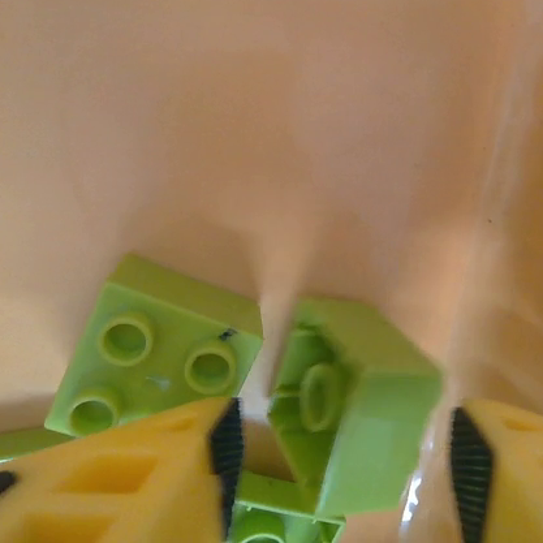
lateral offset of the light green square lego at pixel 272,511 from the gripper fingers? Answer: left 0.7 inches
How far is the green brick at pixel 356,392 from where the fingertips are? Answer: roughly 0.5 inches
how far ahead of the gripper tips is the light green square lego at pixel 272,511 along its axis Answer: roughly 0.3 inches
